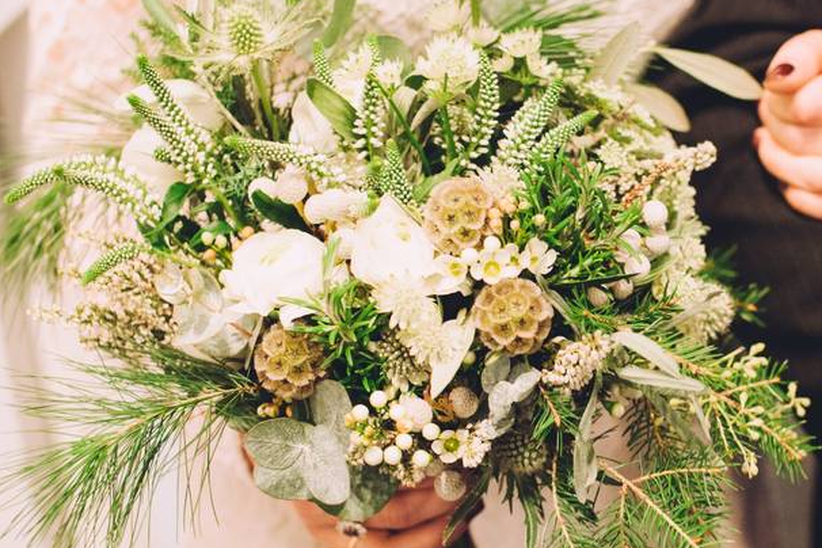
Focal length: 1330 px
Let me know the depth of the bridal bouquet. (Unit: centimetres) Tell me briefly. The distance between the lens and the bridal bouquet is 47.9 cm.
